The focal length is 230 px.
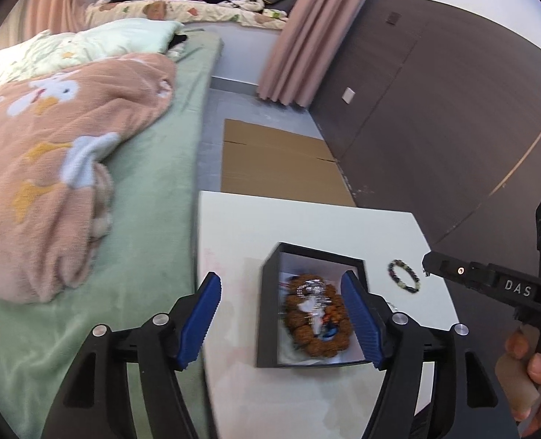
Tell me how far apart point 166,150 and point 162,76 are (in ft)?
0.738

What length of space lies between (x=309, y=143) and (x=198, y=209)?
1.242m

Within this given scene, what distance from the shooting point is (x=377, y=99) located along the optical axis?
3.221 feet

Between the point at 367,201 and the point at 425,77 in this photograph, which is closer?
the point at 425,77

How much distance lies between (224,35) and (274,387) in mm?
1758

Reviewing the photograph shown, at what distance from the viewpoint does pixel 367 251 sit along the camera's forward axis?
13.17 inches

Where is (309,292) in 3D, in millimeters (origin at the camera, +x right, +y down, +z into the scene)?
(40, 76, 223)

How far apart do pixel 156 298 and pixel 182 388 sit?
95 mm

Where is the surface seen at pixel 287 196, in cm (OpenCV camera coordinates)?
(7.6, -10.2, 101.9)

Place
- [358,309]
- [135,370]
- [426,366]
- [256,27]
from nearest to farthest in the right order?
[358,309]
[135,370]
[426,366]
[256,27]

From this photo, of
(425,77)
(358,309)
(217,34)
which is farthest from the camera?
(217,34)

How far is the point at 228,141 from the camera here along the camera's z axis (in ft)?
3.722

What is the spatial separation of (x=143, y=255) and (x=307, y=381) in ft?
0.737

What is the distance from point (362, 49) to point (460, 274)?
1.527m

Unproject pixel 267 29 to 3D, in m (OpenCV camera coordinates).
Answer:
(-0.040, -1.311, 1.150)

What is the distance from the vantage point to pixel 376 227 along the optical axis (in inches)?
14.88

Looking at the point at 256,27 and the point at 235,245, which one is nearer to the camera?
the point at 235,245

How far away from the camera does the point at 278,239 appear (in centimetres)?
29.4

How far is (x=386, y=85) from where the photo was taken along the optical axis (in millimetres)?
914

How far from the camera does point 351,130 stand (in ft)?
3.939

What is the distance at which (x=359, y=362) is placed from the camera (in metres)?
0.166

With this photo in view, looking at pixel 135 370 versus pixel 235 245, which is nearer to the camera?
pixel 135 370

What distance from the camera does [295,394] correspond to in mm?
180
